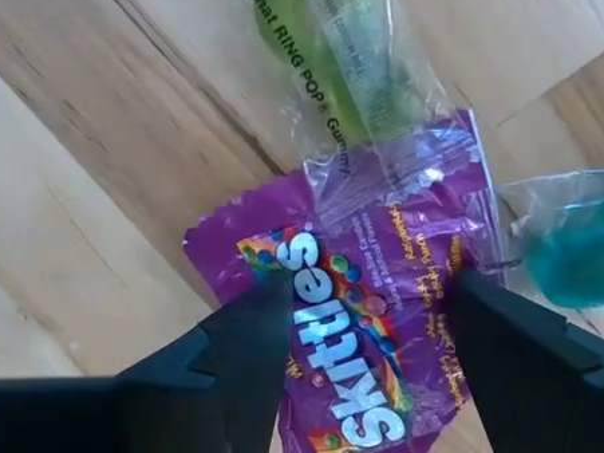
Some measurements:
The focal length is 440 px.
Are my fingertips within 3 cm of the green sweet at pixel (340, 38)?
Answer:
No
